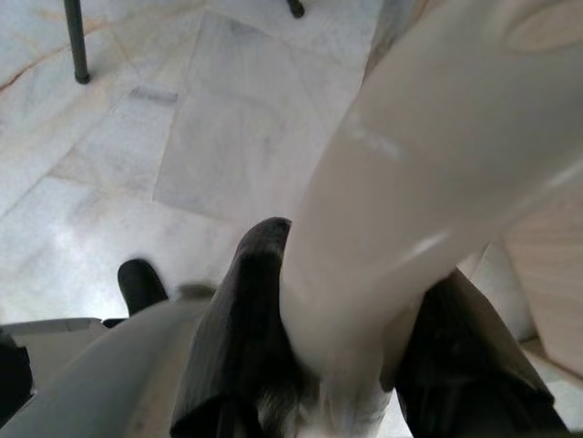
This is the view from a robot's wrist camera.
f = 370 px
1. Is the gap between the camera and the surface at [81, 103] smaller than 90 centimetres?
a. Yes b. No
a.
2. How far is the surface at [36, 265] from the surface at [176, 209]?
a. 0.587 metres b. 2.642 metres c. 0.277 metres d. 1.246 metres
c.
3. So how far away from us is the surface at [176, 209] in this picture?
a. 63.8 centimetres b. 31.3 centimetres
a.
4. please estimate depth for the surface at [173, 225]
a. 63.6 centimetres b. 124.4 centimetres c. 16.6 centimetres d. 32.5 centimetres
a.
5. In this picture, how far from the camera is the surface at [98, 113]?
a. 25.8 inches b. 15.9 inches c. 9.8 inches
a.
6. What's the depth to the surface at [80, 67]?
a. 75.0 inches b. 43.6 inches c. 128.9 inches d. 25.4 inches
d.
